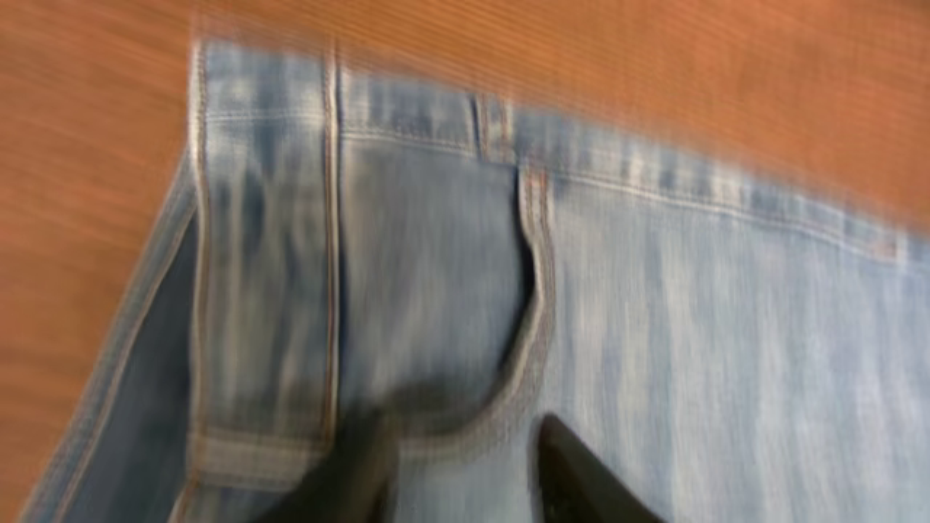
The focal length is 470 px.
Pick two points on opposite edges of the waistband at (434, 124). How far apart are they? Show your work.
Actual size: about 24.9 cm
Opposite edges: (204, 76), (852, 211)
Size in pixels = sqrt((852 - 204)^2 + (211 - 76)^2) = 662 px
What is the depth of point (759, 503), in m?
0.17
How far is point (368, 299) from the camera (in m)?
0.14
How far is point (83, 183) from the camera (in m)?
0.15
